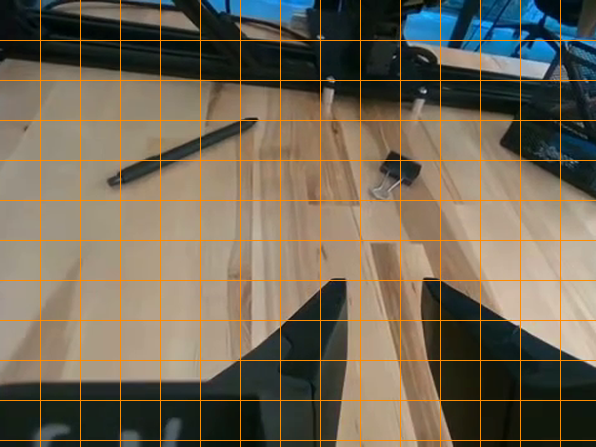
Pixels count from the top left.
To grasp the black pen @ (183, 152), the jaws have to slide left.
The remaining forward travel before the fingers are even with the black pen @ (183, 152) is 23cm.
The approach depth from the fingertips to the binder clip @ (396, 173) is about 26cm.
